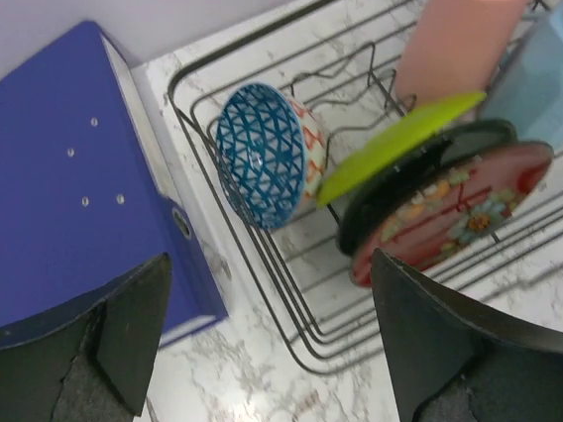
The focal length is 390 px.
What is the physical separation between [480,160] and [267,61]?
286 mm

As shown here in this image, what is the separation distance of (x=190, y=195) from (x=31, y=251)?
15.1cm

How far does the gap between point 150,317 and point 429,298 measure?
0.274 ft

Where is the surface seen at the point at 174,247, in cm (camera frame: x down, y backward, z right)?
(2.8, -30.1, -8.3)

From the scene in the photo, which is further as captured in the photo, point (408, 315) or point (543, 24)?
point (543, 24)

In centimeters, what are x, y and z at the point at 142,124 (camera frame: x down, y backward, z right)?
(-8.4, -37.5, -13.5)

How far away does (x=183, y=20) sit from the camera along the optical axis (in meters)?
0.427

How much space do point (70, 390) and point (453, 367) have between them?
78 mm

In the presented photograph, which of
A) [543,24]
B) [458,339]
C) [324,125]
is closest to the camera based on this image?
[458,339]

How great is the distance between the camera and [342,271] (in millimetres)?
355

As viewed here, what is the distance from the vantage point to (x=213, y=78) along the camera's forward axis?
0.438 m

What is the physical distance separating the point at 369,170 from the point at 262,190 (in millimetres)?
136

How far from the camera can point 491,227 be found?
0.331 metres

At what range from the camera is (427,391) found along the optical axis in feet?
0.310

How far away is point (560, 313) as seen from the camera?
33.2 cm

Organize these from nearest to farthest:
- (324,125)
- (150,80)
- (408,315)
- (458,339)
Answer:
(458,339), (408,315), (324,125), (150,80)

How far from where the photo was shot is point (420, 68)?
13.27 inches

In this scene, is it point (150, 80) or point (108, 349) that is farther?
point (150, 80)

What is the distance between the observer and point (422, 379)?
0.097m

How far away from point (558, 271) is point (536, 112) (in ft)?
0.467

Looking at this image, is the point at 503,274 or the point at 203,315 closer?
the point at 203,315

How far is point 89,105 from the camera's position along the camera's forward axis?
0.353 metres

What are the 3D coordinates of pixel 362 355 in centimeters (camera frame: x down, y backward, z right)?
(12.4, -33.4, 7.0)
